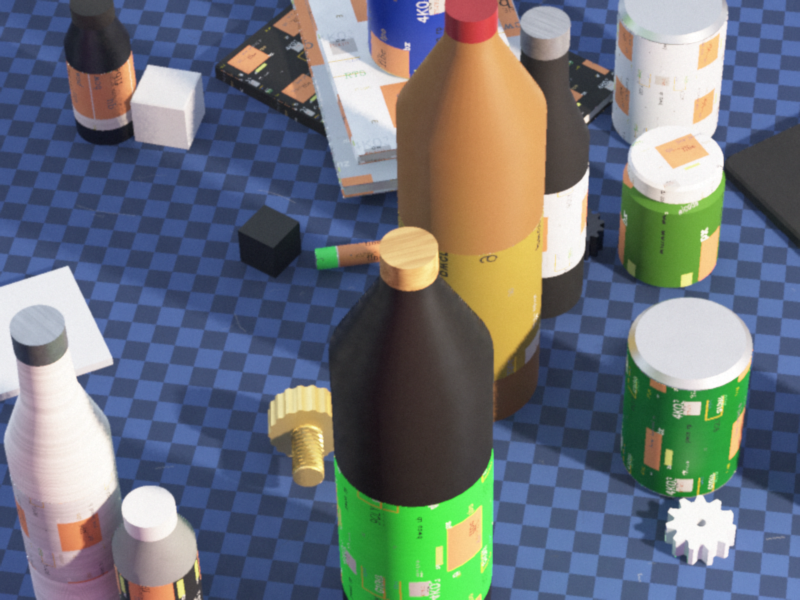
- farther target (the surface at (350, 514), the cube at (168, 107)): cube at (168, 107)
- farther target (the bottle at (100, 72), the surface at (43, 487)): bottle at (100, 72)
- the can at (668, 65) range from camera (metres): 1.7
